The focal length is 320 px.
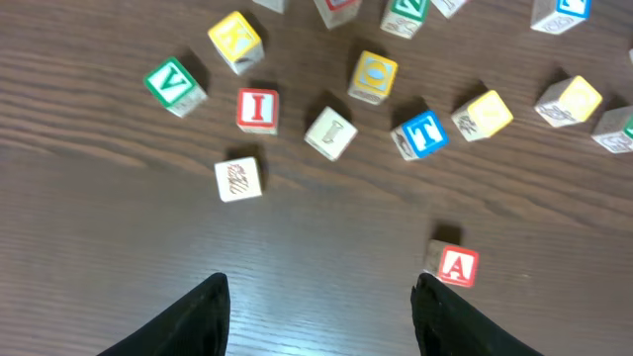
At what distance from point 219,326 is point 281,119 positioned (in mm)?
213

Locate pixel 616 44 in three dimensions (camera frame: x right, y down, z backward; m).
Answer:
(0.289, -0.131, -0.310)

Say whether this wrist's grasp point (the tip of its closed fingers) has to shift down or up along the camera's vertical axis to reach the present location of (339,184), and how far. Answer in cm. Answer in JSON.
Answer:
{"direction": "up", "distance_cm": 2.8}

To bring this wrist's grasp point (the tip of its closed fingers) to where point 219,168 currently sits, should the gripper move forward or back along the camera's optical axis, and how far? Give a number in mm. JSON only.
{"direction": "forward", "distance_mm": 150}

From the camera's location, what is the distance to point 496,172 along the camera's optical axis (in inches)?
11.69

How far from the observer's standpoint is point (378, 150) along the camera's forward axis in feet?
0.944

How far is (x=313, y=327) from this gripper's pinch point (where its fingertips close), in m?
0.208

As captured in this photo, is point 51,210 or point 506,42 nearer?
point 51,210

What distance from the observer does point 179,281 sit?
0.271 m

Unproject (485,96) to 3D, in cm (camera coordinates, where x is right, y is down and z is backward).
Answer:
(13.8, -6.8, -26.5)

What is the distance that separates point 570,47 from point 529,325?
0.267 meters

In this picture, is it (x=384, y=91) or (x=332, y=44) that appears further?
(x=332, y=44)

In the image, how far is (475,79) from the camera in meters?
0.297

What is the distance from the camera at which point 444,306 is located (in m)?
0.071

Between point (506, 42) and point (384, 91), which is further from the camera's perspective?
point (506, 42)

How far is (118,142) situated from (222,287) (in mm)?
236

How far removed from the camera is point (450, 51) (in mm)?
295

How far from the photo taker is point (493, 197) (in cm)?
29.6

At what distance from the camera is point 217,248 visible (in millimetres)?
274

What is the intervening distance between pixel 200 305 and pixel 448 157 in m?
0.266

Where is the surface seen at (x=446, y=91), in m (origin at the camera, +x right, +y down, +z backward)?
(0.117, -0.080, -0.294)

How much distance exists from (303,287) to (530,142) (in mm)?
250

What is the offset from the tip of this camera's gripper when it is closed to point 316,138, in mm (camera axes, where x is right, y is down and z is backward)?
(-1, -64, -157)

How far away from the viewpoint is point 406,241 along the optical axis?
0.288m

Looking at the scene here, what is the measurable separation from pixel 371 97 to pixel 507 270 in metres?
0.204
